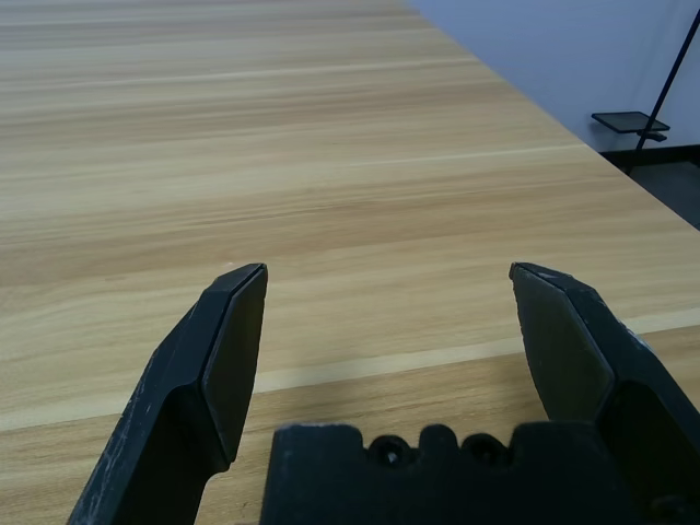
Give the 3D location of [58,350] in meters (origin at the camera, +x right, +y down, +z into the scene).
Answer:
(-0.120, 0.037, 0.179)

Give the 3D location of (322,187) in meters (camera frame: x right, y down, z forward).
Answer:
(-0.014, -0.048, 0.280)

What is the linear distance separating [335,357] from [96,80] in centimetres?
43.3

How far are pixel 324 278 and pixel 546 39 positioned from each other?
1544mm

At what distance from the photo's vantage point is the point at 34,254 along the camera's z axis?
228 mm

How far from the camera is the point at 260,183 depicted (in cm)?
28.4

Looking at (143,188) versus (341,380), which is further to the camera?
(143,188)

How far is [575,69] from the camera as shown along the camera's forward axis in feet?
4.812

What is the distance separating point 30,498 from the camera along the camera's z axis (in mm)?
135

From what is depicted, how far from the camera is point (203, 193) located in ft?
0.902

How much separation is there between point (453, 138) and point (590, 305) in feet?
0.881

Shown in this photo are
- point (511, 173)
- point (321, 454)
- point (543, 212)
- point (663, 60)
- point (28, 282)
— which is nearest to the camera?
point (321, 454)

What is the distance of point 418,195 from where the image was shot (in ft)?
0.896

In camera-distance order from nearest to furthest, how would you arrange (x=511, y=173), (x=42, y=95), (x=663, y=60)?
(x=511, y=173) < (x=42, y=95) < (x=663, y=60)

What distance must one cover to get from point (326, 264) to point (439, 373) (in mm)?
82

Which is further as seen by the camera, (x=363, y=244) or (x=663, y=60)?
(x=663, y=60)

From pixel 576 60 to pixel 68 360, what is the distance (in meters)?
1.716

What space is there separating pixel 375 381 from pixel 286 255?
0.088 meters

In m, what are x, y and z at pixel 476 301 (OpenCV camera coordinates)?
(0.062, 0.019, 0.202)

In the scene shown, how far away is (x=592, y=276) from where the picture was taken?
0.704 feet

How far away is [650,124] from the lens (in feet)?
4.940

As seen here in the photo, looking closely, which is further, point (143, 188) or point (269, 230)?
point (143, 188)

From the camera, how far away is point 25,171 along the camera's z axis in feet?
0.977
